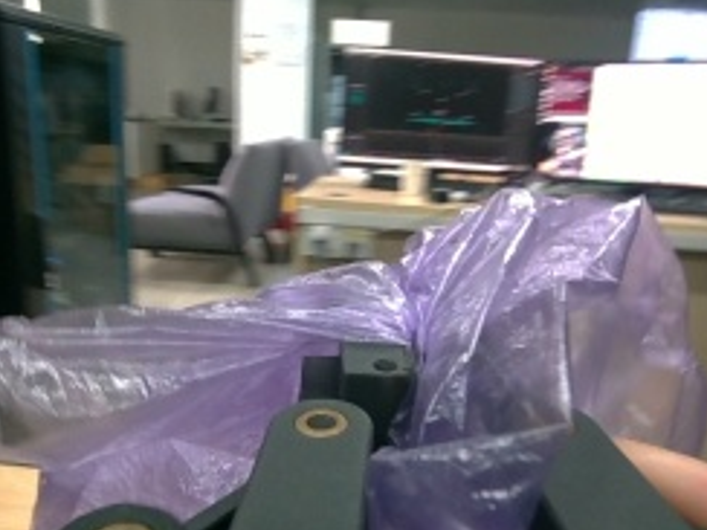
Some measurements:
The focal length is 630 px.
Q1. i need the depth for the point at (343, 62)
A) 6.1 ft
B) 24.5 ft
C) 49.1 ft
D) 12.3 ft
A1. A

Q2. closer one? the point at (192, 7) / the point at (178, 247)
A) the point at (178, 247)
B) the point at (192, 7)
A2. A

Q3. Depth estimate for the point at (438, 76), please.
A) 11.7 ft
B) 22.0 ft
C) 6.2 ft
A3. C

Q4. In the actual world, the point at (386, 157) is how far from the point at (178, 247)?
A) 5.5 ft
B) 8.7 ft
A4. A

